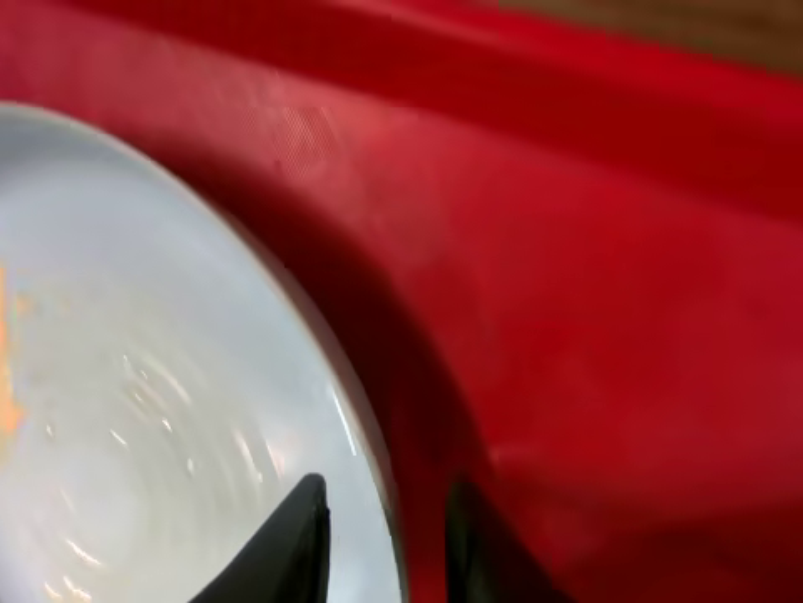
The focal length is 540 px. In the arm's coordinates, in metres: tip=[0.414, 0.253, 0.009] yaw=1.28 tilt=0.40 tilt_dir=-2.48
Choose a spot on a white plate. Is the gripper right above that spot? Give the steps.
White plate: at (184, 402)
Spot straight below the gripper: (410, 458)
Error right in the image ~ -0.052 m
Error up in the image ~ 0.005 m
Image right, in the arm's axes = (cos(yaw), sin(yaw)) = (cos(1.28), sin(1.28)) = (0.287, 0.958)
Image up, in the arm's axes = (-sin(yaw), cos(yaw)) = (-0.958, 0.287)
Move = error right * image right + error up * image up = -0.052 * (0.287, 0.958) + 0.005 * (-0.958, 0.287) = (-0.020, -0.048) m
Target = tip + move = (0.414, 0.253) + (-0.020, -0.048) = (0.394, 0.205) m
Length of the move = sqrt((-0.020)**2 + (-0.048)**2) = 0.052 m
Lined up (within 0.02 m)? 0.052 >= 0.02, so no
